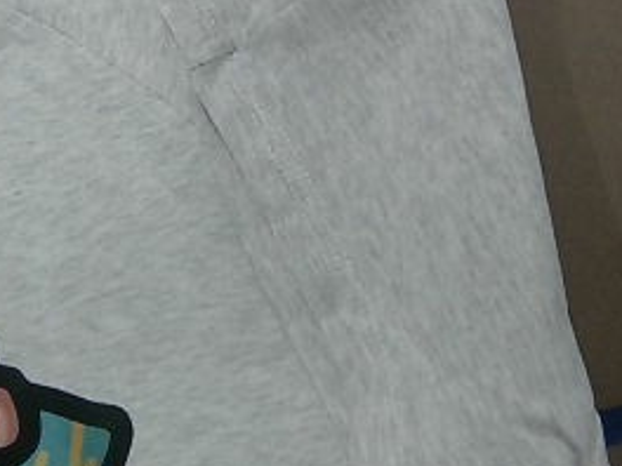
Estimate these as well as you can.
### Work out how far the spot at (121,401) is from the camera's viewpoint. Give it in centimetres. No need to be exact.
37 cm

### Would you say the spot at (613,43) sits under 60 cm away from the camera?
Yep

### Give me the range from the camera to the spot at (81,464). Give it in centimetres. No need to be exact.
37 cm

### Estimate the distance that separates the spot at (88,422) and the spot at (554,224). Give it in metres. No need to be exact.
0.17 m

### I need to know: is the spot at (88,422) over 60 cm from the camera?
Nope

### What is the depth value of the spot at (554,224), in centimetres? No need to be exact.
33 cm

